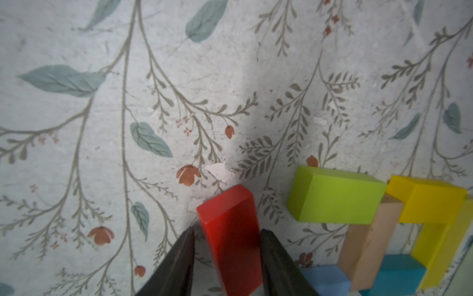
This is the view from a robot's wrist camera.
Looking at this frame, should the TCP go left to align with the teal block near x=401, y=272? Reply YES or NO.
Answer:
NO
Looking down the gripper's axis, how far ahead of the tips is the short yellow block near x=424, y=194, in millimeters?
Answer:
31 millimeters.
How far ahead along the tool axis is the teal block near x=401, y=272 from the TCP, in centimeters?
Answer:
About 2.0 centimeters along the axis.
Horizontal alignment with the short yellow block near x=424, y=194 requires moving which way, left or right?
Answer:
The short yellow block near x=424, y=194? right.
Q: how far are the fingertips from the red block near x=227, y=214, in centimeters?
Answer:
The fingertips are 2.1 centimeters from the red block near x=227, y=214.
